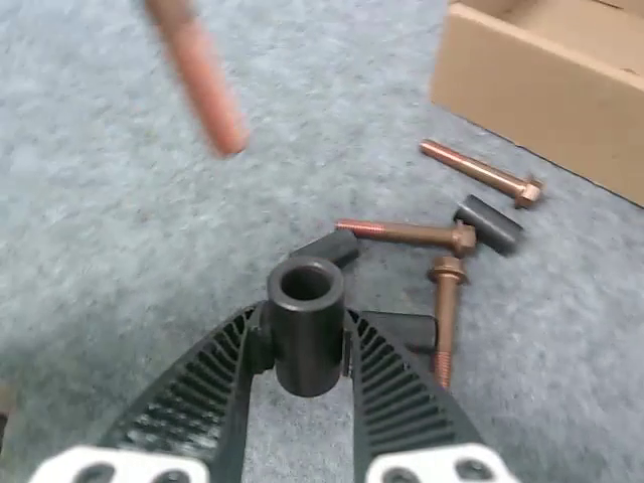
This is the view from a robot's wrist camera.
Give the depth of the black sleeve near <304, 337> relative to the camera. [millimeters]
Roughly 114 mm
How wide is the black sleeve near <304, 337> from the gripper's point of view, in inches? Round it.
Roughly 1 in
